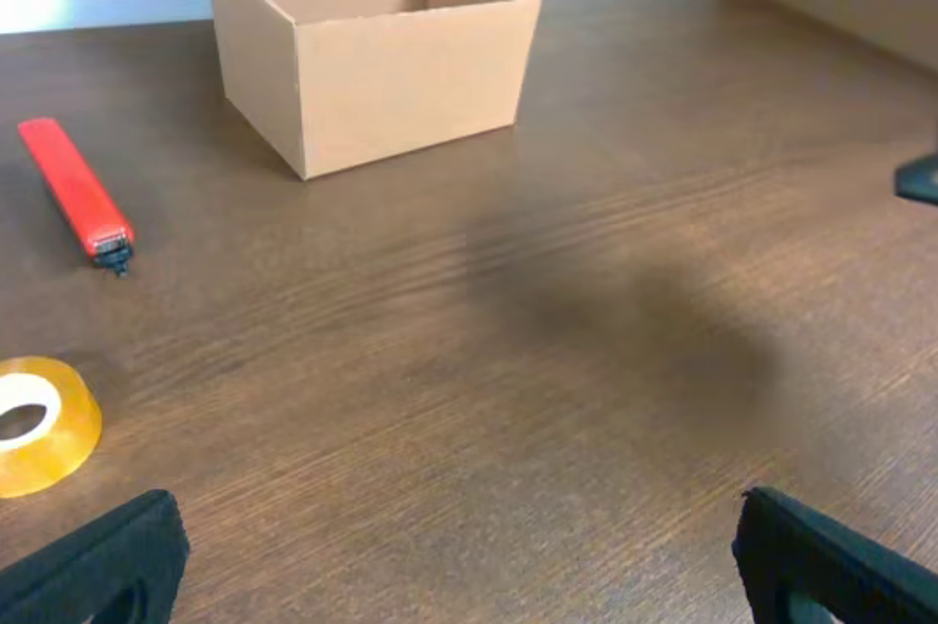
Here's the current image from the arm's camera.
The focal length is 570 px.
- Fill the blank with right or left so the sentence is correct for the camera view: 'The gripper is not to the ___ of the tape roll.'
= left
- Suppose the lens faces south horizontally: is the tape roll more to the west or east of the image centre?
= east
